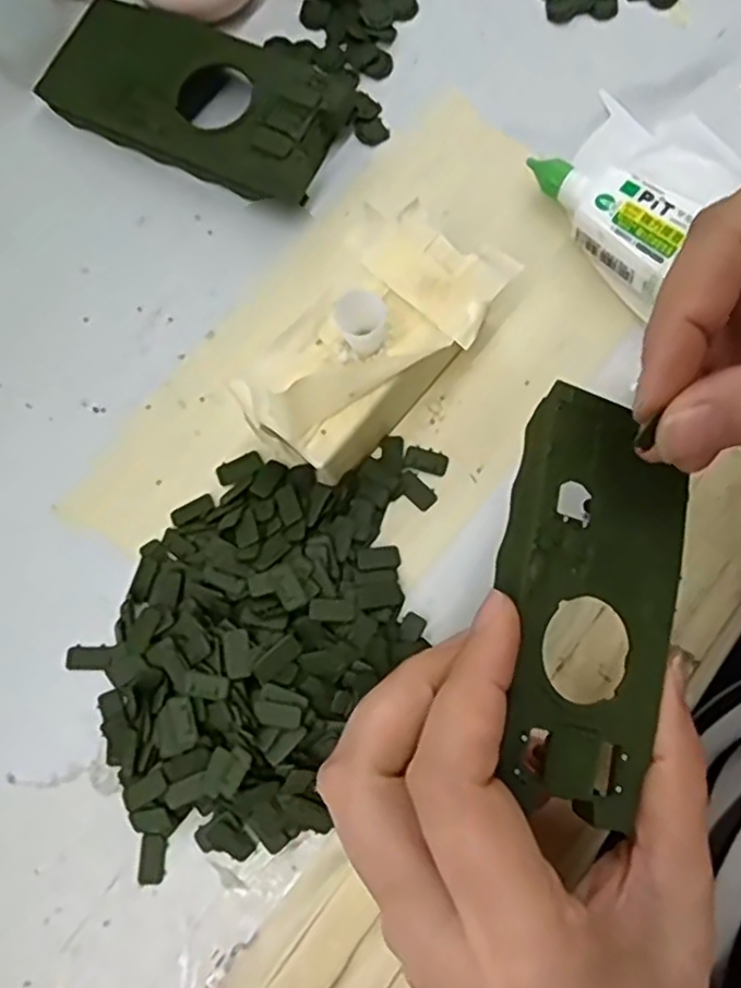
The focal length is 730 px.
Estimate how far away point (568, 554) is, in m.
0.178
